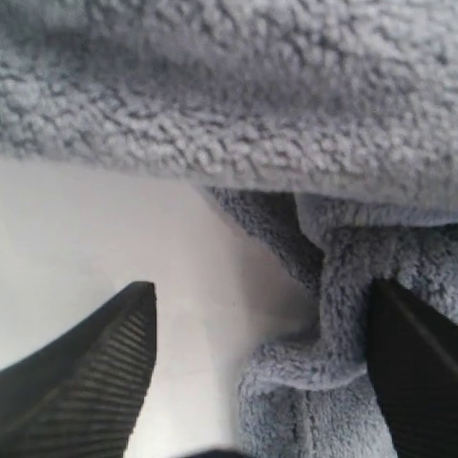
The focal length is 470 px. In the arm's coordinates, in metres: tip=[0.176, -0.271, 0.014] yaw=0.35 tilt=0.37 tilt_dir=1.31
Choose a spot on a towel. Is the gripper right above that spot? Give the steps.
Towel: at (380, 138)
Spot straight below the gripper: (243, 302)
Offset right in the image ≈ 0.006 m
Offset up in the image ≈ 0.045 m
Image right, in the arm's axes = (cos(yaw), sin(yaw)) = (cos(0.35), sin(0.35)) = (0.939, 0.343)
Image up, in the arm's axes = (-sin(yaw), cos(yaw)) = (-0.343, 0.939)
Move = offset right × image right + offset up × image up = 0.006 × (0.939, 0.343) + 0.045 × (-0.343, 0.939) = (-0.010, 0.044) m
New position = tip + move = (0.176, -0.271) + (-0.010, 0.044) = (0.166, -0.227) m
Length of the move = √((-0.010)² + 0.044²) = 0.045 m
Lined up (within 0.02 m)? 0.045 ≥ 0.02, so no
